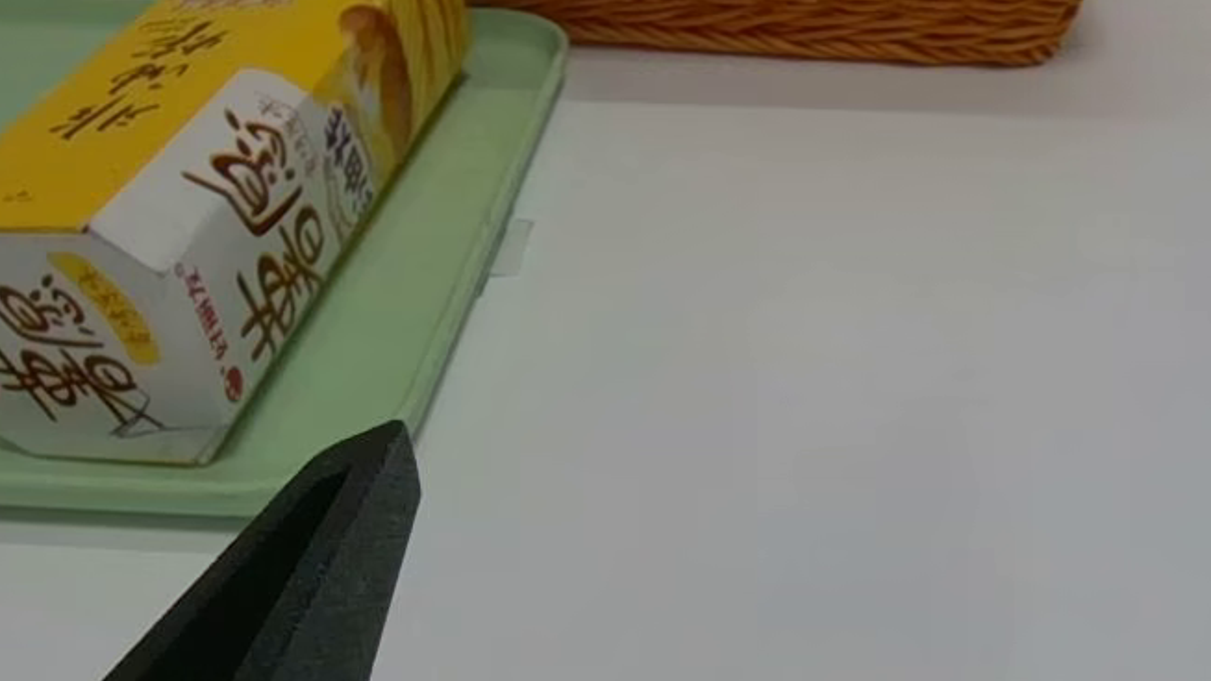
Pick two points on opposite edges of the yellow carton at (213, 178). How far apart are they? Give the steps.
True size ~ 7.5 cm
Opposite edges: (101, 49), (316, 297)
Apparent size = sqrt((316 - 101)**2 + (297 - 49)**2) = 328 px
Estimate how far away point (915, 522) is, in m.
0.27
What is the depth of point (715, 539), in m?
0.26
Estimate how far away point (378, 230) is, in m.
0.35
